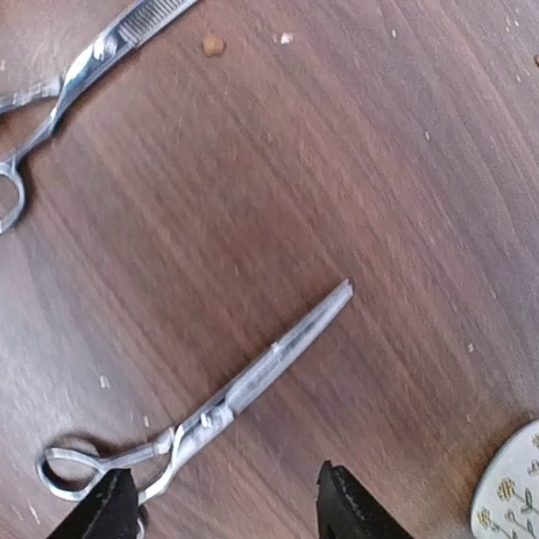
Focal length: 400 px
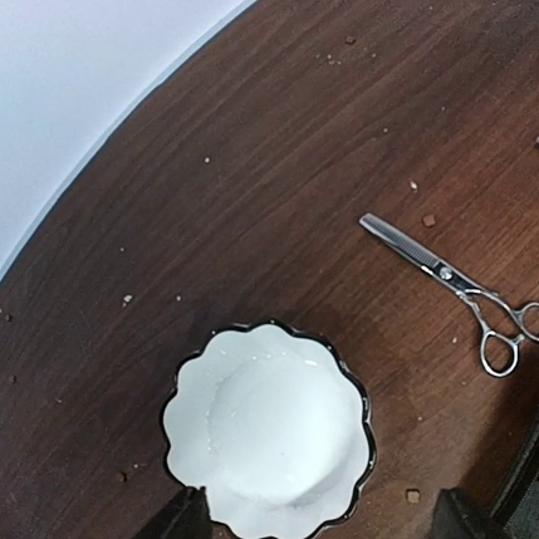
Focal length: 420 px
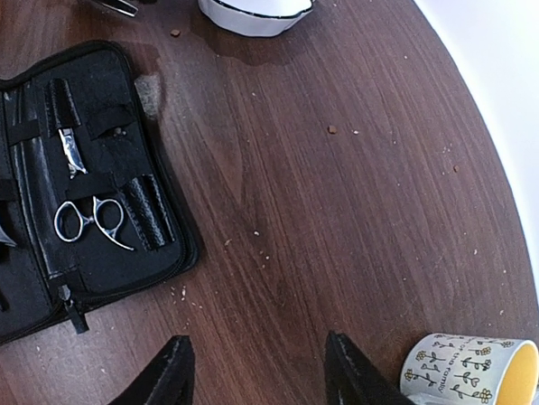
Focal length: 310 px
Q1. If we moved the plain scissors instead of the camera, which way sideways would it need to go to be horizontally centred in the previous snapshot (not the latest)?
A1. left

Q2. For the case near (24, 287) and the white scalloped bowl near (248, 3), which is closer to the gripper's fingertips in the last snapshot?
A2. case

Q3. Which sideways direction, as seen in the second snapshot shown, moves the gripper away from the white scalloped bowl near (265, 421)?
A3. right

